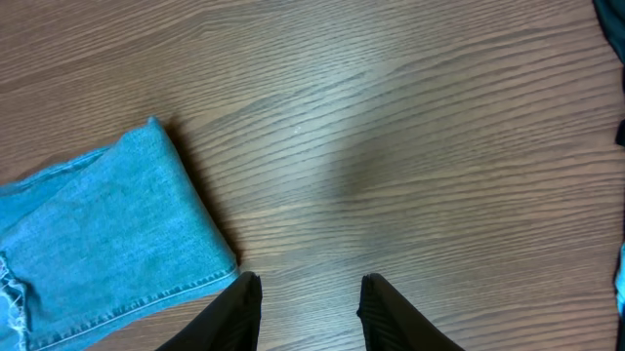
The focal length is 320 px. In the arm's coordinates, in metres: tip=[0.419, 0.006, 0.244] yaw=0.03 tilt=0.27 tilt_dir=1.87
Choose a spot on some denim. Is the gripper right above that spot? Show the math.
Denim: pixel (115, 253)
Going straight down, the gripper lands at: (327, 168)
Gap right in the picture ≈ -0.241 m
Gap up in the picture ≈ -0.102 m
Picture right, in the arm's axes = (cos(yaw), sin(yaw)) = (cos(0.03), sin(0.03)) = (1.000, 0.030)
Picture up, in the arm's axes = (-sin(yaw), cos(yaw)) = (-0.030, 1.000)
Move = gap right × picture right + gap up × picture up = -0.241 × (1.000, 0.030) + (-0.102) × (-0.030, 1.000) = (-0.238, -0.109) m
Target = tip + move = (0.419, 0.006) + (-0.238, -0.109) = (0.181, -0.103) m
Distance to move = √((-0.238)² + (-0.109)²) = 0.262 m
Lined up (within 0.02 m)? 0.262 ≥ 0.02, so no
